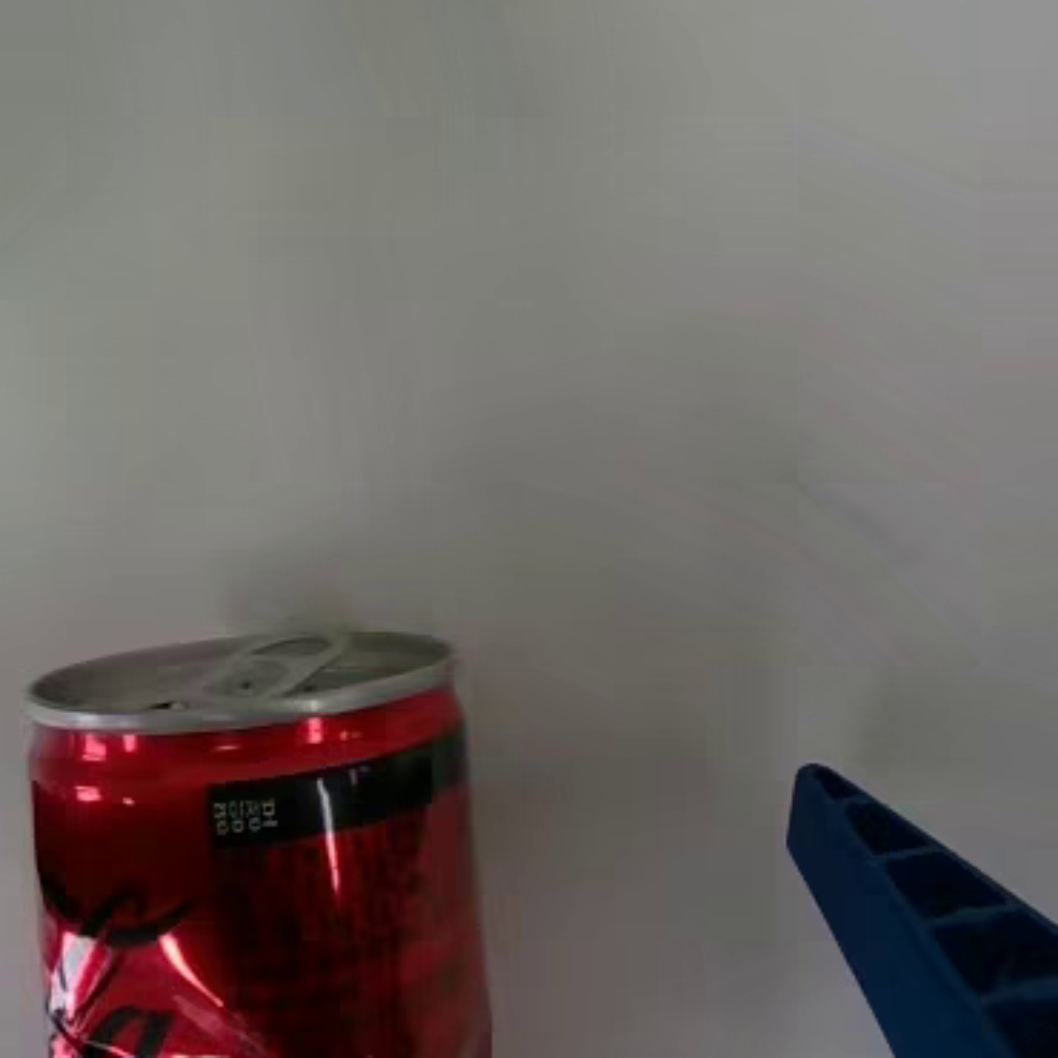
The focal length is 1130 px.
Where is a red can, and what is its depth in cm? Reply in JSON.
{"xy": [264, 962], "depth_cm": 11.3}
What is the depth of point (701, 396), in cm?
15.3
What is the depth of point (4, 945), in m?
0.175
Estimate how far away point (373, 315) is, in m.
0.161
